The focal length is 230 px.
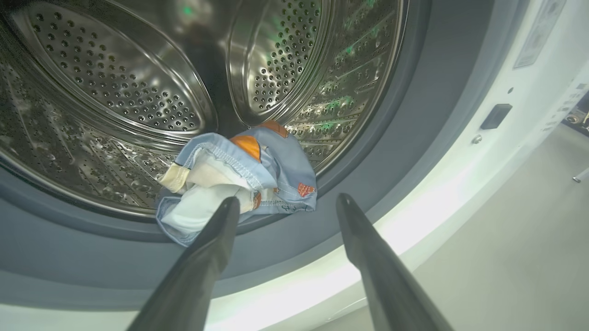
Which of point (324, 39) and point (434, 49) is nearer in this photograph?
point (434, 49)

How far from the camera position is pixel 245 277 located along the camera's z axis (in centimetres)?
18.5

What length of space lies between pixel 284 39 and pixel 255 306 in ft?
1.26

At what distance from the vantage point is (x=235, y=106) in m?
0.42

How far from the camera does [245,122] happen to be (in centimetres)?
44.9

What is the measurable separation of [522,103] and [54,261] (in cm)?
33.5

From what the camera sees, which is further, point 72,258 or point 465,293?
point 465,293

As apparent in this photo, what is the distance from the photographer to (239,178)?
163mm

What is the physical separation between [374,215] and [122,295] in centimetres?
19.5

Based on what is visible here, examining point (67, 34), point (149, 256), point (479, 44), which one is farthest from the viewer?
point (67, 34)

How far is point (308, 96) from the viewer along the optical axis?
41.7 centimetres

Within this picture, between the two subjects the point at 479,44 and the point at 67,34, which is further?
the point at 67,34

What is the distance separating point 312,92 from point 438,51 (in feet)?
0.95

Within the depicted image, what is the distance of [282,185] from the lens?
0.678 ft

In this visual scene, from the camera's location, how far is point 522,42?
0.12 m

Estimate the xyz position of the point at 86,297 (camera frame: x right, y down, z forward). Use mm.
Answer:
(-123, 82, 128)

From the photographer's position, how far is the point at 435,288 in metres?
0.50

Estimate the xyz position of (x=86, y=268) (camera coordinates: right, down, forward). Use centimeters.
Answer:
(-13.0, 6.8, 13.7)

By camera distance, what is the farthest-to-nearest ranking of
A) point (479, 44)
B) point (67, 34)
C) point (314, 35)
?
1. point (314, 35)
2. point (67, 34)
3. point (479, 44)

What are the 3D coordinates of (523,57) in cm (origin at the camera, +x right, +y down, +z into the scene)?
(14.2, -6.5, 12.8)

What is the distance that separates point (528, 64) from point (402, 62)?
0.08m

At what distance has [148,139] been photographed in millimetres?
388

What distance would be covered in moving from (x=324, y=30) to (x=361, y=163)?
283mm
